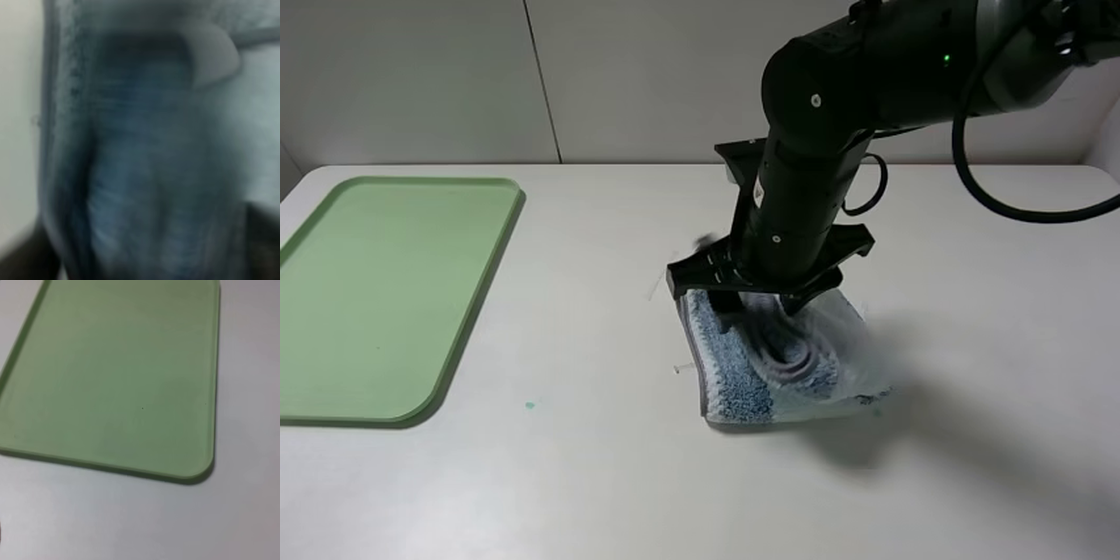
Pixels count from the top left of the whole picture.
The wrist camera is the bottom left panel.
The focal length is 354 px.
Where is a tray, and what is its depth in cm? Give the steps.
Pixel: (116, 379)
Opposite edges: (1, 374), (216, 382)
Apparent size = √((216 − 1)² + (382 − 374)²) = 215 px
True size ≈ 27.2 cm
Distance from the camera = focal length × true size / apparent size = 354 × 27.2 / 215 = 44.8 cm
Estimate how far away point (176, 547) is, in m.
0.345
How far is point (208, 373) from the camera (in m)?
0.467
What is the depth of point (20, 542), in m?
0.341
